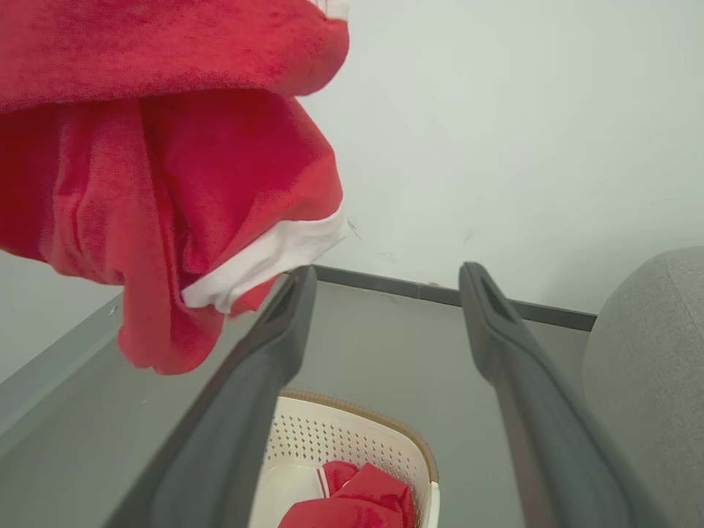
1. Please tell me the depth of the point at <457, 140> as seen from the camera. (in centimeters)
65.1 cm
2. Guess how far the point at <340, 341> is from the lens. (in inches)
32.6 in
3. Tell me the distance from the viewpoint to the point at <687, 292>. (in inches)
13.6 in
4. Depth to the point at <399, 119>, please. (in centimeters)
67.5 cm
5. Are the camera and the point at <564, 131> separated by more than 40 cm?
yes
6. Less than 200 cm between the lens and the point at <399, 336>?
yes
